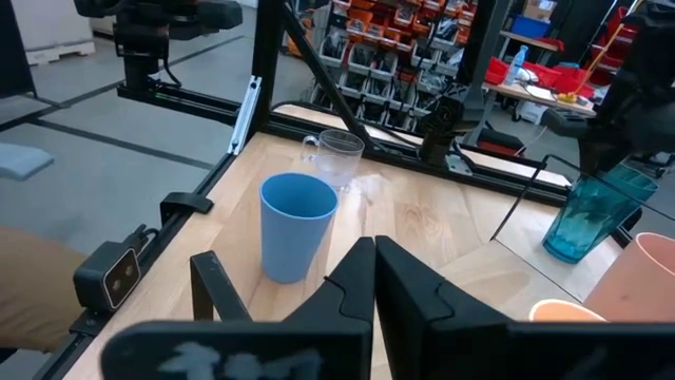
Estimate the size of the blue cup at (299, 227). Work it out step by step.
Actual span ~ 11.9 cm
Edges: (299, 173), (299, 280)
Span in the image = 280 - 173 = 107 px
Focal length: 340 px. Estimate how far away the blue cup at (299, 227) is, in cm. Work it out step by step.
Depth = focal length * actual span / span in the image = 340 * 11.9 / 107 = 37.8 cm
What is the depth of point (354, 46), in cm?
213.7
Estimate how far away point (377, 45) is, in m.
2.15
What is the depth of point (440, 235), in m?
0.53
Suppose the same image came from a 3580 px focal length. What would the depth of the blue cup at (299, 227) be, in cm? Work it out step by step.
Depth = focal length * actual span / span in the image = 3580 * 11.9 / 107 = 398.1 cm
